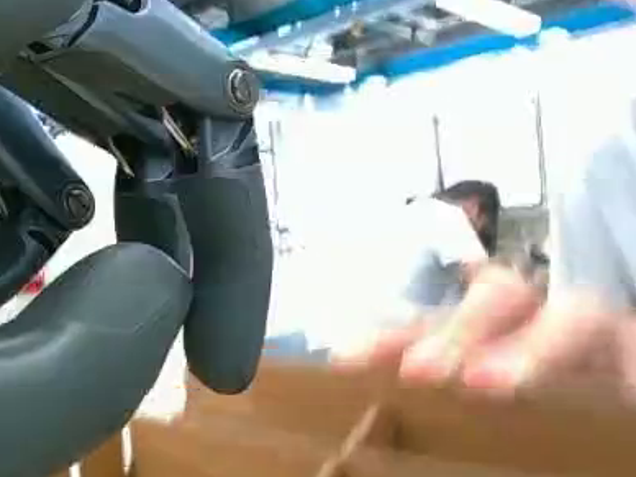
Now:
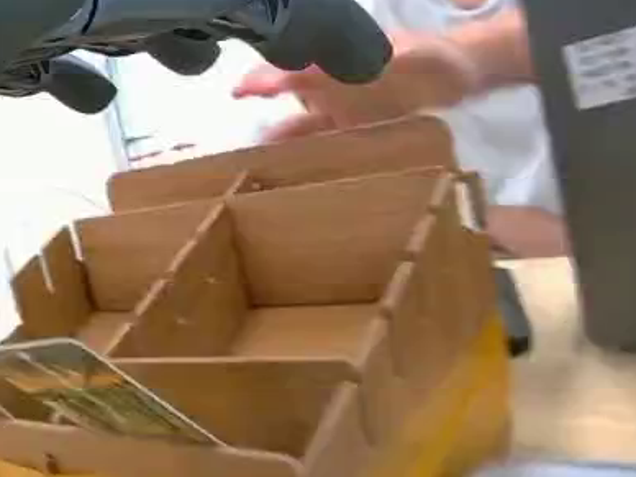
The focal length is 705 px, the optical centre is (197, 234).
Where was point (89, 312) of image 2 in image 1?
out of view
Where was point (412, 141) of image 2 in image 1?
out of view
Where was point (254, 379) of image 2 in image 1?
out of view
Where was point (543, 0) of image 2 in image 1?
out of view
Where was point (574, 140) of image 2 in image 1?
out of view
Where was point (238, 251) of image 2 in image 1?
out of view
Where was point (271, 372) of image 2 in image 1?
out of view
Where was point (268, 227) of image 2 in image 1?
out of view
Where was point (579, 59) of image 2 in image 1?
out of view
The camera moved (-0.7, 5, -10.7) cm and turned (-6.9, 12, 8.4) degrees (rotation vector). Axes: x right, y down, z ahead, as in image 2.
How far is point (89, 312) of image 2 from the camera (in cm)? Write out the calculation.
Same point in image 1: out of view, so can't triangulate
Depth by eye ≈ 37.2 cm
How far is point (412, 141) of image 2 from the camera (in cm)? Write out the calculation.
Same point in image 1: out of view, so can't triangulate
Depth by eye ≈ 28.2 cm
